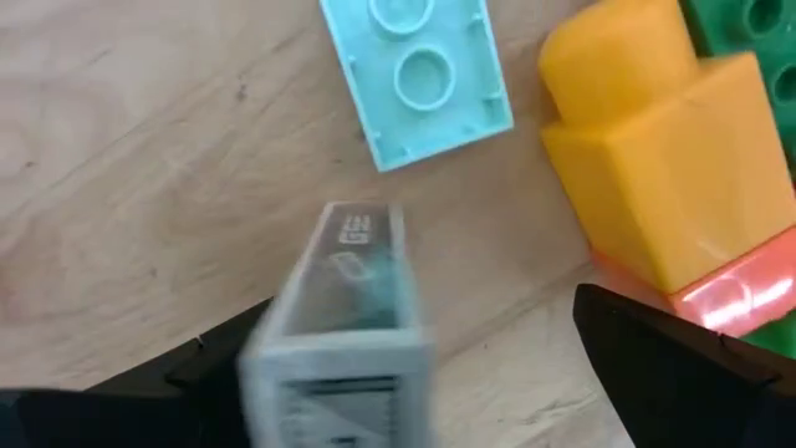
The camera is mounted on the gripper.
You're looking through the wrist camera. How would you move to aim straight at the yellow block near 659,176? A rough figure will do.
Right: 49 millimeters and up: 35 millimeters.
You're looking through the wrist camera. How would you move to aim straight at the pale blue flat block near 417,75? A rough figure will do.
Left: 6 millimeters and up: 57 millimeters.
